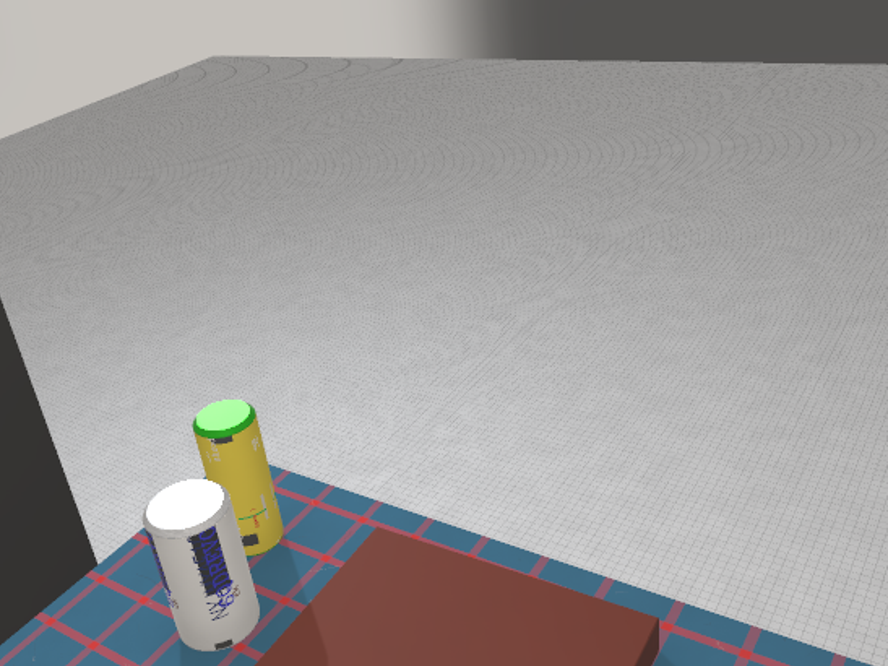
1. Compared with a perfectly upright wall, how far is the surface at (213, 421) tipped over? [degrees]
89
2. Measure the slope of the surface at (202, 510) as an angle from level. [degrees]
1
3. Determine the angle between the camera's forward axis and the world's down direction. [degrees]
61
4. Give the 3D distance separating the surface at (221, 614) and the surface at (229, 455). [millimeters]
125
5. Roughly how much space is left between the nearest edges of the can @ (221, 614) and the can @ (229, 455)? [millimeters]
40
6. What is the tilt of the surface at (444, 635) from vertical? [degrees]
90
